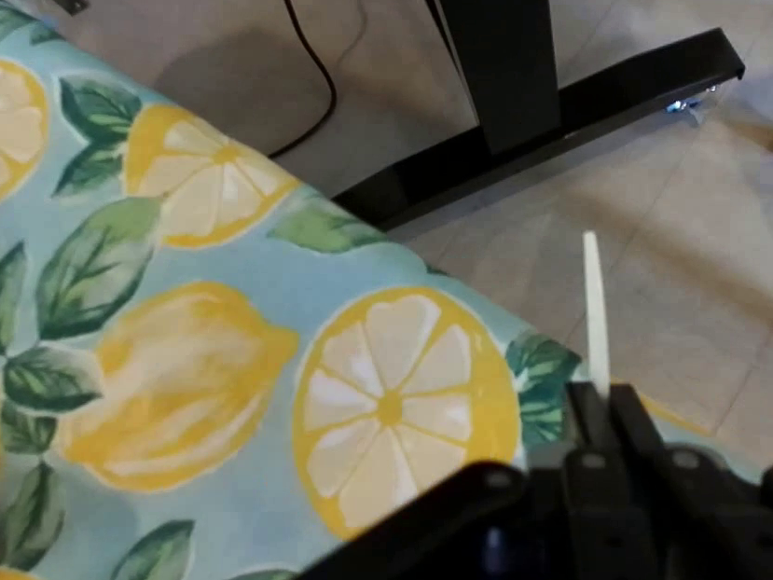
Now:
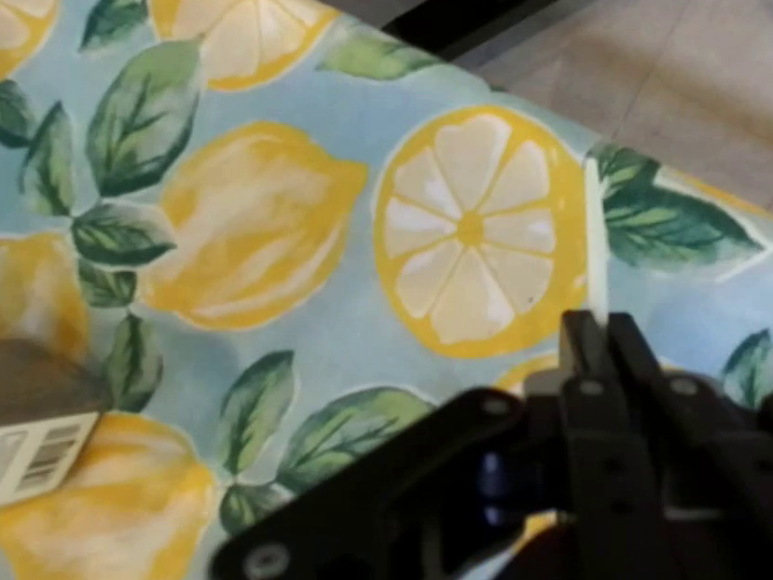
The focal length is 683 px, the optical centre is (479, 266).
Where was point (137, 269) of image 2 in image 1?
[59, 416]
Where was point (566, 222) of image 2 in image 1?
[482, 411]
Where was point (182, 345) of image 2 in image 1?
[86, 502]
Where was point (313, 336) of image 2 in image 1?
[217, 506]
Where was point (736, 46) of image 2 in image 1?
[718, 216]
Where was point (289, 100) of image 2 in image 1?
[236, 264]
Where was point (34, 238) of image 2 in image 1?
out of view
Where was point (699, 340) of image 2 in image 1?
hidden
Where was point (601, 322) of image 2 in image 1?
on the gripper
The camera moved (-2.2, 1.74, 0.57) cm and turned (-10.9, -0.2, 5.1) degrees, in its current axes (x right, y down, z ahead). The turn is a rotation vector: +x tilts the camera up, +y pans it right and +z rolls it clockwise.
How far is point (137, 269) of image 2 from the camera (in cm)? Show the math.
Match in image 1: (59, 416)
Lens distortion: small
Without the rotation = (59, 416) rotated by (10.9, 0.2, -5.1) degrees = (83, 319)
Disparity in x = 83 - 137 = -54 px
Pixels from centre = 83 - 479 = -396 px
Depth = (focal length · move right - pixels from centre · move ahead) / disparity = (683 · (-2.2) - (-396) · 0.57) / (-54) = (-1502.6 - (-225.72)) / (-54) = -1276.88 / (-54) = 23.6 cm
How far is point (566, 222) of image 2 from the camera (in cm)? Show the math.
Match in image 1: (482, 411)
Lens distortion: small
Without the rotation = (482, 411) rotated by (10.9, 0.2, -5.1) degrees = (491, 278)
Disparity in x = 491 - 566 = -75 px
Pixels from centre = 491 - 479 = 12 px
Depth = (focal length · move right - pixels from centre · move ahead) / disparity = (683 · (-2.2) - 12 · 0.57) / (-75) = (-1502.6 - 6.84) / (-75) = -1509.44 / (-75) = 20.1 cm
